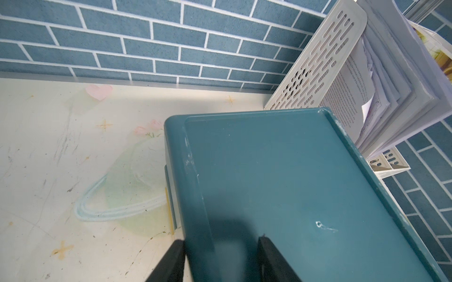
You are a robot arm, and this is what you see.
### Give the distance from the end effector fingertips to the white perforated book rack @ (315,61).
Estimated at 38.0 centimetres.

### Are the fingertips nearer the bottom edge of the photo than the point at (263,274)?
No.

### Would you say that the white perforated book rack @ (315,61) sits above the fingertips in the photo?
Yes.

